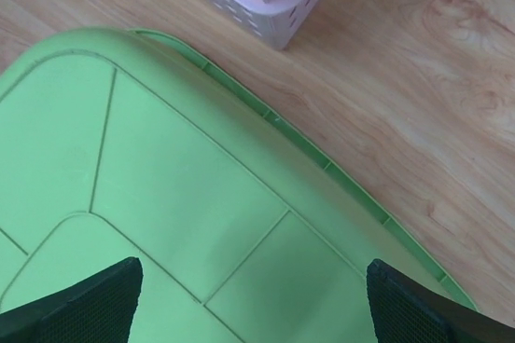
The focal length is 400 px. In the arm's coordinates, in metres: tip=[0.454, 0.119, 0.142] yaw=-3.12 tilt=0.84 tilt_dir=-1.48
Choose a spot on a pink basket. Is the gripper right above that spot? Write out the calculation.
Pink basket: pixel (271, 13)
Where the gripper would land: (263, 255)
Gap right in the picture ≈ 0.004 m
Gap up in the picture ≈ 0.107 m
Picture right, in the arm's axes = (cos(yaw), sin(yaw)) = (cos(-3.12), sin(-3.12)) = (-1.000, -0.022)
Picture up, in the arm's axes = (-sin(yaw), cos(yaw)) = (0.022, -1.000)
Move = gap right × picture right + gap up × picture up = 0.004 × (-1.000, -0.022) + 0.107 × (0.022, -1.000) = (-0.002, -0.107) m
Goal = tip + move = (0.454, 0.119) + (-0.002, -0.107) = (0.452, 0.012) m
Length of the move = √((-0.002)² + (-0.107)²) = 0.107 m
Lined up (within 0.02 m)? 0.107 ≥ 0.02, so no
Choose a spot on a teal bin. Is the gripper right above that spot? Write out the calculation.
Teal bin: pixel (117, 157)
Where the gripper would land: (263, 255)
Gap right in the picture ≈ -0.071 m
Gap up in the picture ≈ 0.046 m
Picture right, in the arm's axes = (cos(yaw), sin(yaw)) = (cos(-3.12), sin(-3.12)) = (-1.000, -0.022)
Picture up, in the arm's axes = (-sin(yaw), cos(yaw)) = (0.022, -1.000)
Move = gap right × picture right + gap up × picture up = -0.071 × (-1.000, -0.022) + 0.046 × (0.022, -1.000) = (0.072, -0.044) m
Goal = tip + move = (0.454, 0.119) + (0.072, -0.044) = (0.526, 0.075) m
Length of the move = √(0.072² + (-0.044)²) = 0.084 m
Lined up (within 0.02 m)? 0.084 ≥ 0.02, so no
